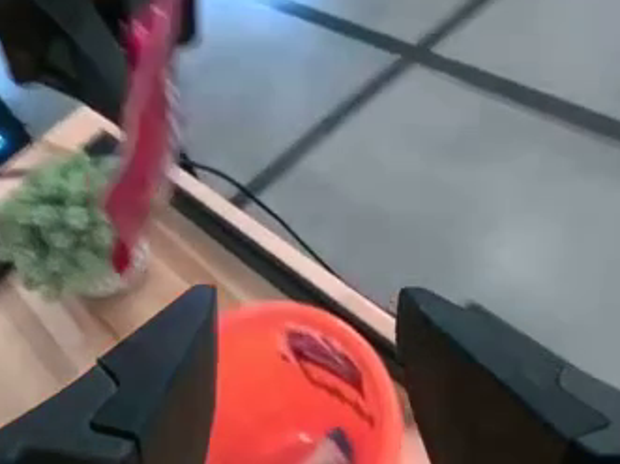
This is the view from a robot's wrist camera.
So how far away from us is point x=154, y=281 in this picture?
A. 0.9 metres B. 0.6 metres
B
How far is point x=349, y=189 away from point x=154, y=281?
A. 1.2 metres B. 0.5 metres C. 0.3 metres D. 0.7 metres
A
Work out how far point x=534, y=62 is from point x=251, y=100.
A. 3.1 metres B. 0.9 metres C. 1.4 metres D. 2.1 metres
B
For this image, determine the depth of point x=349, y=189.
A. 3.7 metres B. 1.8 metres
B
Which of the two, point x=251, y=100 or point x=529, y=268, is further from the camera?
A. point x=529, y=268 B. point x=251, y=100
B
